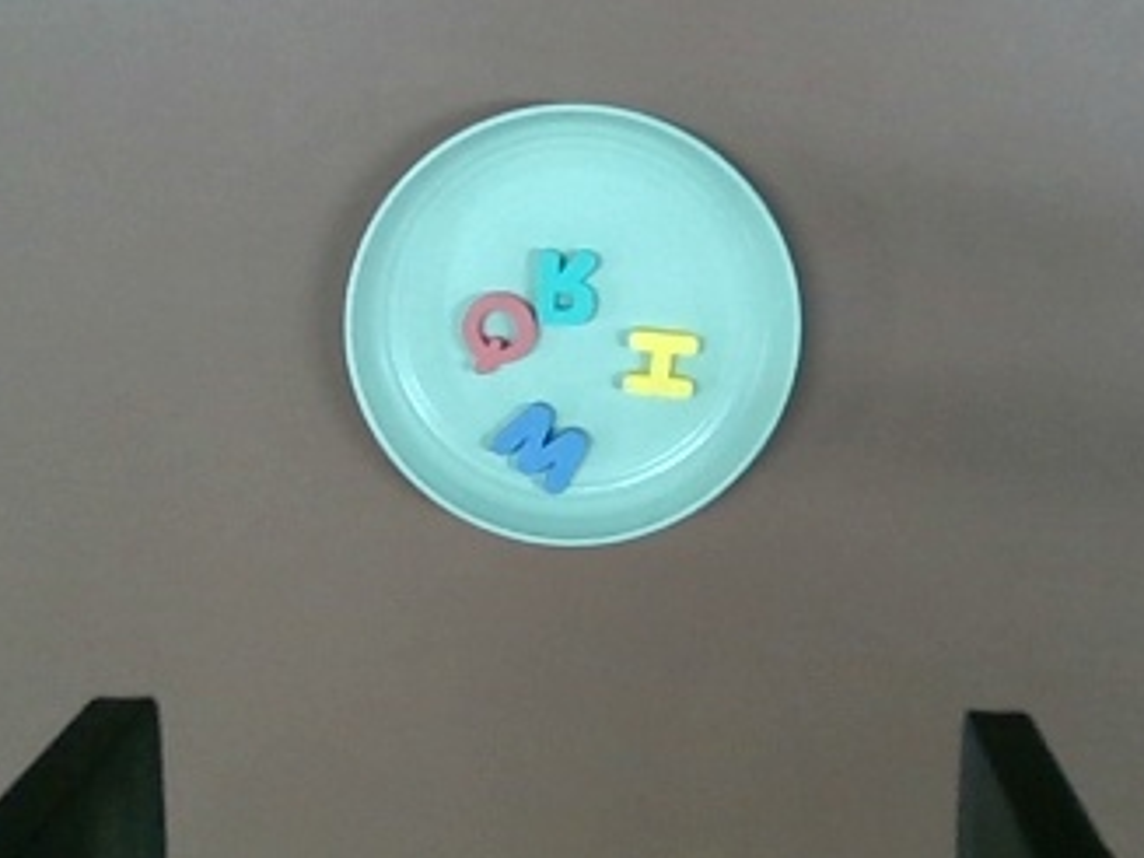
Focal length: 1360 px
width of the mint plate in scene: 20.2 cm.
